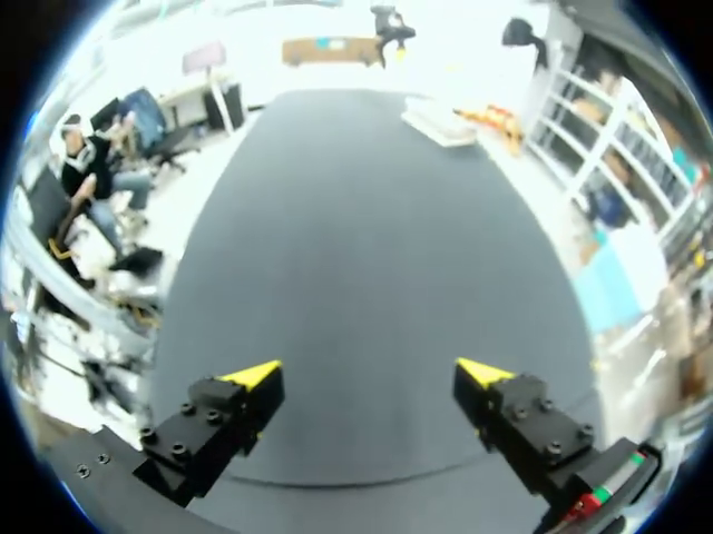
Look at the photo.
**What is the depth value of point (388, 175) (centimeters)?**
42.4

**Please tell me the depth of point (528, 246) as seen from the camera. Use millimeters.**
371

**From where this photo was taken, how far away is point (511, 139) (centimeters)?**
236.6

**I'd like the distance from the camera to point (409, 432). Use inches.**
8.2

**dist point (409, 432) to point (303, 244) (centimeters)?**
27.0

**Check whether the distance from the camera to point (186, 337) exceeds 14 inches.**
no

